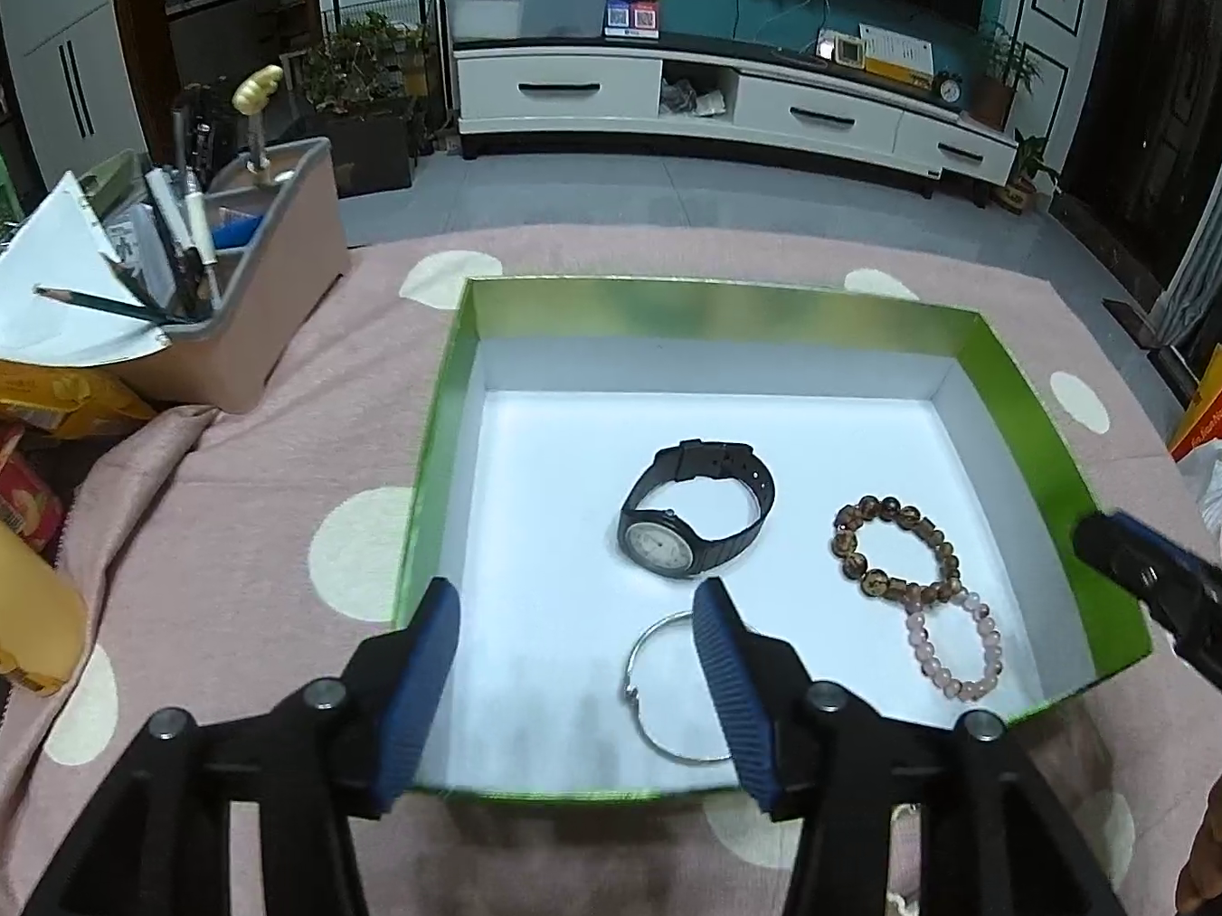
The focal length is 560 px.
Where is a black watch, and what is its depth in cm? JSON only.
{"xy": [656, 541], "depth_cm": 21.3}
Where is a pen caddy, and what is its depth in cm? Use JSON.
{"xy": [219, 361], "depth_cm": 25.4}
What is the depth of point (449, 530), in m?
0.201
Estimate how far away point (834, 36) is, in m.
1.389
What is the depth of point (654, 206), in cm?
137.1
